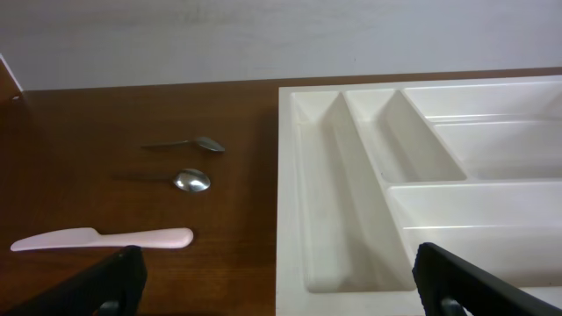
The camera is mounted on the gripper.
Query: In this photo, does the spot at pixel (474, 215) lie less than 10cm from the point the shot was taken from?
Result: no
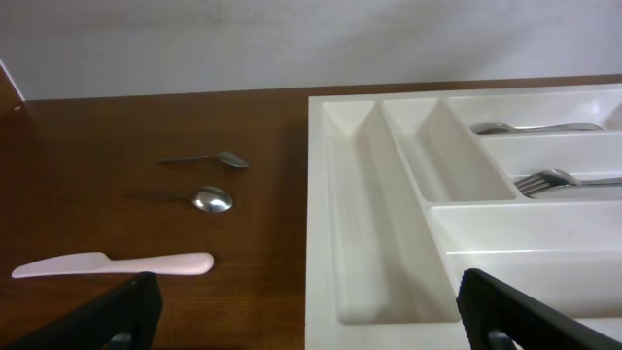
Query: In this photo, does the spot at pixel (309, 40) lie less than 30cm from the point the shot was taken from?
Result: no
